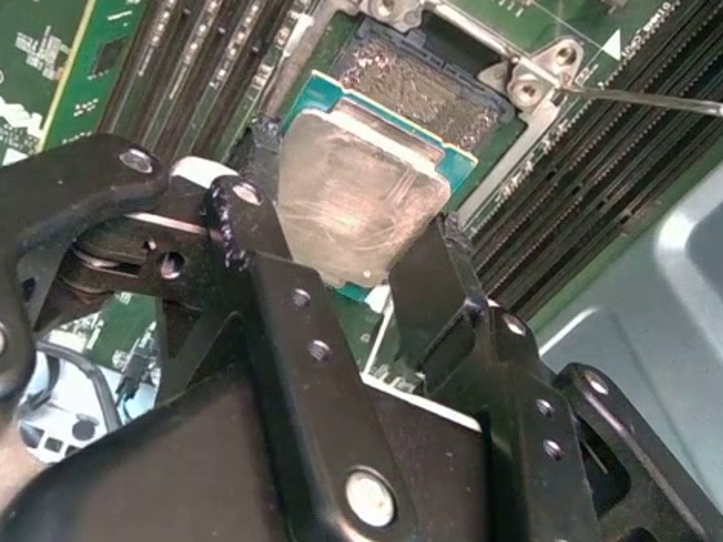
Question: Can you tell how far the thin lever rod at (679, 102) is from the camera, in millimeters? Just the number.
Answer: 135

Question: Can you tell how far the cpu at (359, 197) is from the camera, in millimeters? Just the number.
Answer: 145

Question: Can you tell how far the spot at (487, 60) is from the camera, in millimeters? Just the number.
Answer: 169

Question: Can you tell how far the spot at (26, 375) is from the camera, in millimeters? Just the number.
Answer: 59

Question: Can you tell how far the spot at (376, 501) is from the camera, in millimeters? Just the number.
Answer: 63

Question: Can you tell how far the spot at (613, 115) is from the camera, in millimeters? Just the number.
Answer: 178

